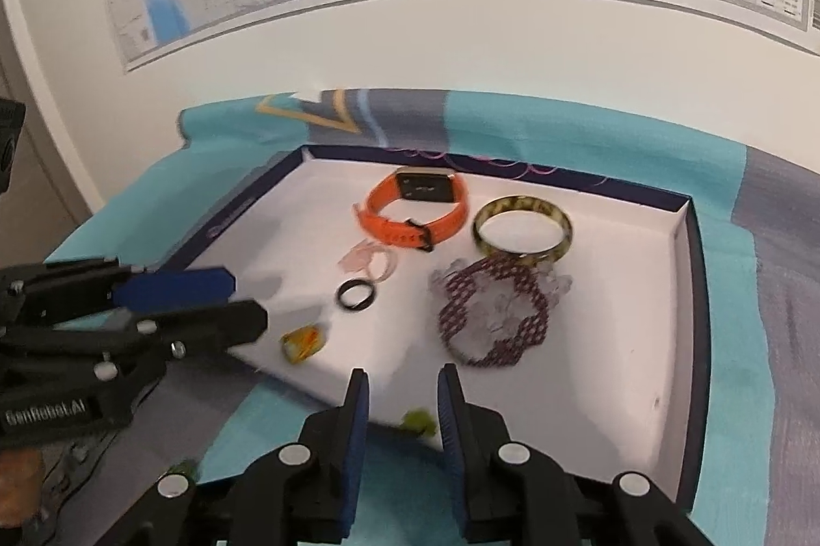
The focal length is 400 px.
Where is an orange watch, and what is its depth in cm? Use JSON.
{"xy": [411, 182], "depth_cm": 26.6}
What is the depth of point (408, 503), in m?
0.139
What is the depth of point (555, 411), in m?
0.155
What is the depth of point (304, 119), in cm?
40.4
